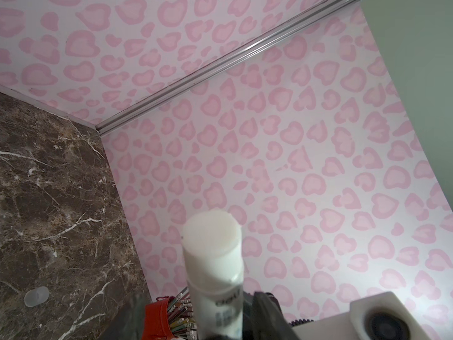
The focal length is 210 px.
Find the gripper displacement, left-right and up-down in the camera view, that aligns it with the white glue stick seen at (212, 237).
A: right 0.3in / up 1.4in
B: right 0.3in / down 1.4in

A

